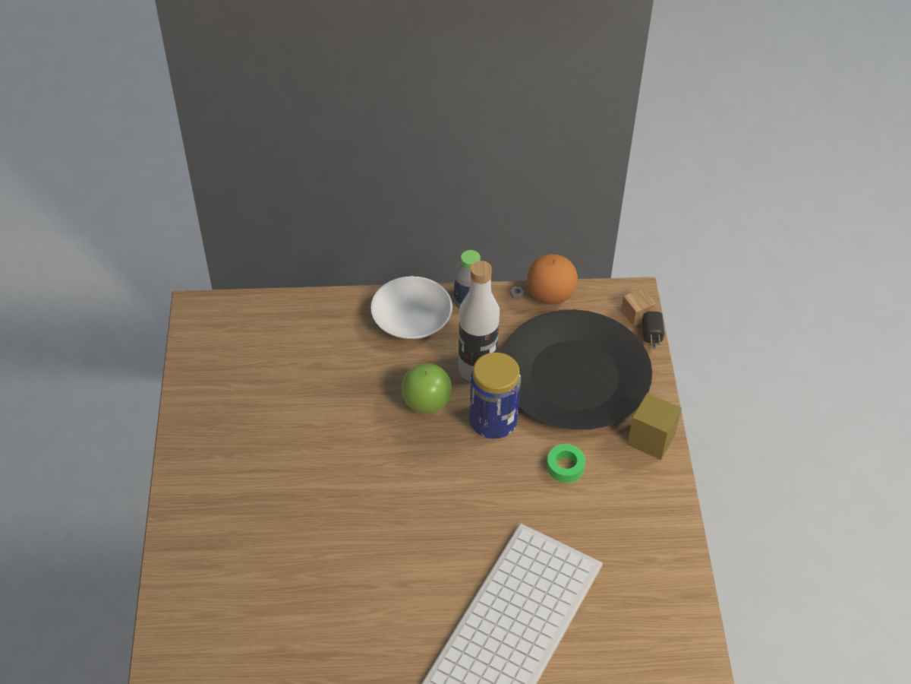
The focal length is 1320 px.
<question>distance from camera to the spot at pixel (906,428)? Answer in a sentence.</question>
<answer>I'd estimate 9.5ft.</answer>
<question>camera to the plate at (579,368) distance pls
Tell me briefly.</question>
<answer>Roughly 6.8ft.</answer>
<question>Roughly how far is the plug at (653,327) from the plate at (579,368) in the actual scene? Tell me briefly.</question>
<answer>Estimated: 0.4ft.</answer>
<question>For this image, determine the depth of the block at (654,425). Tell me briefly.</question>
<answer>Somewhere near 6.3ft.</answer>
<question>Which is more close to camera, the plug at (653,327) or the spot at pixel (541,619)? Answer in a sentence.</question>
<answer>The spot at pixel (541,619) is the nearer one.</answer>
